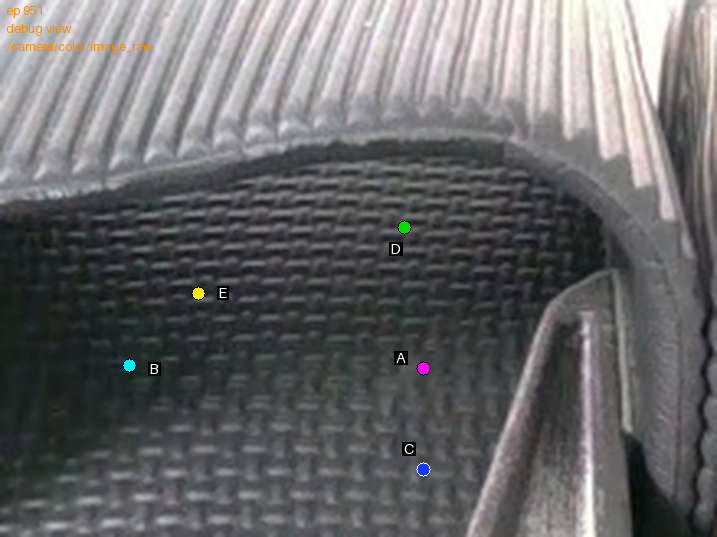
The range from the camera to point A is 11 cm.
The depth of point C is 10 cm.
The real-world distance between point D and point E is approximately 2 cm.
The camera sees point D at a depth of 12 cm.
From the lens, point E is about 12 cm away.
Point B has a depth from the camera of 12 cm.
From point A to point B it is 3 cm.
